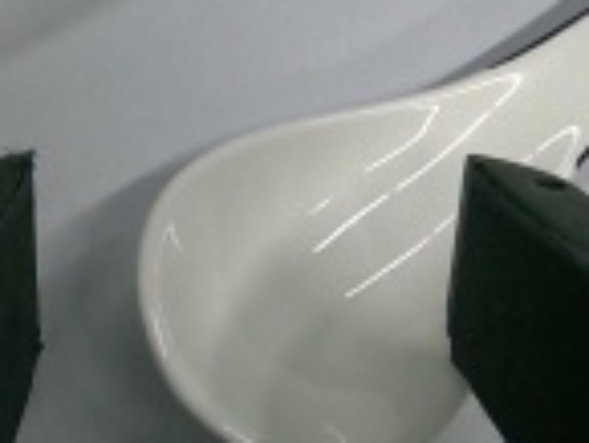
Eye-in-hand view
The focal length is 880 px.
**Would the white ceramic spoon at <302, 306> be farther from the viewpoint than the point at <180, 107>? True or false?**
false

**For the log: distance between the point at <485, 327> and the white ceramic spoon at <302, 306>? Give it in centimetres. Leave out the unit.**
2.1

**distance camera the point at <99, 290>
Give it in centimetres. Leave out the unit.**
11.8

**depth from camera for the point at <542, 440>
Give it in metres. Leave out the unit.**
0.085

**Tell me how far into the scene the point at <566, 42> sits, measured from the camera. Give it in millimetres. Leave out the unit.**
151

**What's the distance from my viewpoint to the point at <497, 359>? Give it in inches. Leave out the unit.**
3.6

